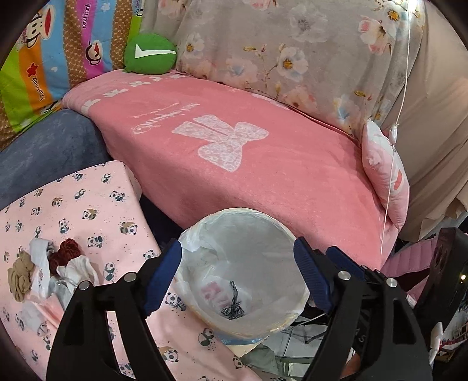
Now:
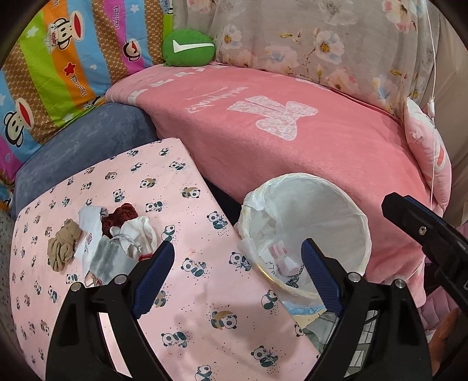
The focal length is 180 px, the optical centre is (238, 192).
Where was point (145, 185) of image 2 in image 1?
[87, 217]
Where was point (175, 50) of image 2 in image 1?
[137, 56]
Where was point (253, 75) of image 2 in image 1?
[208, 88]
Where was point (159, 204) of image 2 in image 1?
[100, 239]
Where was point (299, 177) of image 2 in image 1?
[237, 212]
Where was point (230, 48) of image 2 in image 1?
[190, 57]
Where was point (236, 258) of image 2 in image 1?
[172, 298]
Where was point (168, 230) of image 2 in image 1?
[109, 268]
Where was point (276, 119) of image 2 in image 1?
[221, 145]
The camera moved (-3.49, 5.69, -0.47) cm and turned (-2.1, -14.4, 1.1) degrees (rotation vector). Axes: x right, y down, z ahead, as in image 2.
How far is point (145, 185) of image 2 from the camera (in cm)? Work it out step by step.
Match in image 1: (87, 217)
Lens distortion: too large to triangulate
Depth ~ 33.4 cm
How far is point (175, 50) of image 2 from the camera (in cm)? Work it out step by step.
Match in image 1: (137, 56)
Lens distortion: too large to triangulate
Depth ~ 81.3 cm
